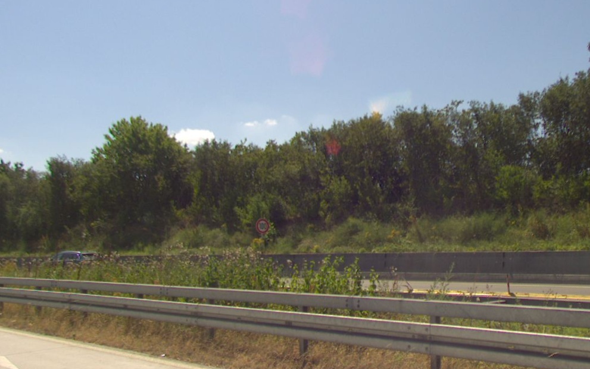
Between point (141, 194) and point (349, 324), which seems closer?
point (349, 324)

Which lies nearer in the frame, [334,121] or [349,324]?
[349,324]

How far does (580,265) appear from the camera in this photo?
745 inches

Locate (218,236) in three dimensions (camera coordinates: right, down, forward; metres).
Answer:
(-4.28, 2.91, 34.24)

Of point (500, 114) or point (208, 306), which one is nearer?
point (208, 306)

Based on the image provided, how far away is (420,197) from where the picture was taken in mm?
27156

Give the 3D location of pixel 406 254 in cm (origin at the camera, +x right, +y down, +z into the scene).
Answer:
(454, 274, 2360)

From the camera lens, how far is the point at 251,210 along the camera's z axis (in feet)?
114

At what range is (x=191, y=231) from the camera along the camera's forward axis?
35112 mm

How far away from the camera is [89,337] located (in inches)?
400

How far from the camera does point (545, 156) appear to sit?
2466cm

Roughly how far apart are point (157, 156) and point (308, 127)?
13333mm

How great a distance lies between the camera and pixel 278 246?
28417 mm

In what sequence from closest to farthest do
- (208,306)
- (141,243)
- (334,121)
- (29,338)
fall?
1. (208,306)
2. (29,338)
3. (334,121)
4. (141,243)

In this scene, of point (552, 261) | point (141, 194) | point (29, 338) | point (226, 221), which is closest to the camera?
point (29, 338)

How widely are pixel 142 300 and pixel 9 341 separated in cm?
228

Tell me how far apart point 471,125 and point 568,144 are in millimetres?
5372

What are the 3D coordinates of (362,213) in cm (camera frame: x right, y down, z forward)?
(334, 137, 2885)

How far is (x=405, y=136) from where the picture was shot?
91.9 ft

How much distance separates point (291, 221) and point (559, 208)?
1428 centimetres

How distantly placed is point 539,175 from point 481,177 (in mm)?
2377

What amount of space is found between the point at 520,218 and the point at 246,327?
18.0 meters

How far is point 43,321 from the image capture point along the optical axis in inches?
470
